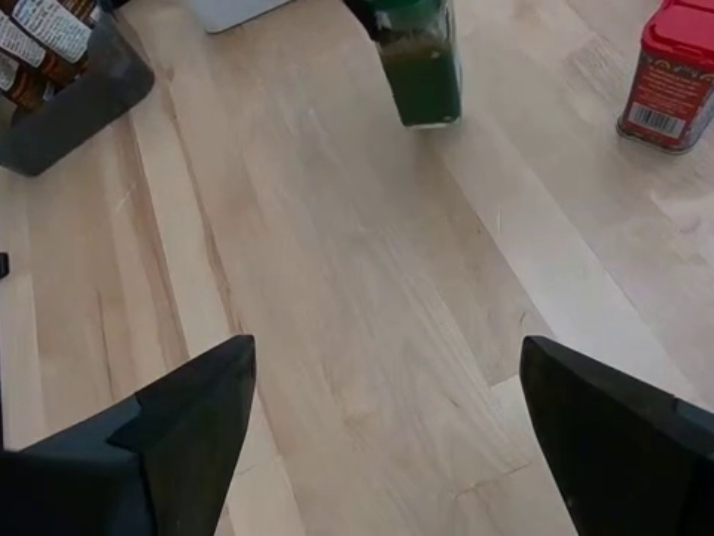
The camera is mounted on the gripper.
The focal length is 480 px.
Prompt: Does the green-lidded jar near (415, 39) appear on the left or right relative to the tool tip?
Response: Right

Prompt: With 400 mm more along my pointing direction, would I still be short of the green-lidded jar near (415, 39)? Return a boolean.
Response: False

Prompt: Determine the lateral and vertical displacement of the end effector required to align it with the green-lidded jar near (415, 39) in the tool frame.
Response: Right: 30 mm, then up: 81 mm

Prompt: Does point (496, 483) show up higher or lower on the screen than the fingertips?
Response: Lower

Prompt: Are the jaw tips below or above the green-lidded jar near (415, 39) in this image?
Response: Below

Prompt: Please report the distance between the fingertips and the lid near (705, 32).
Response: 251 mm

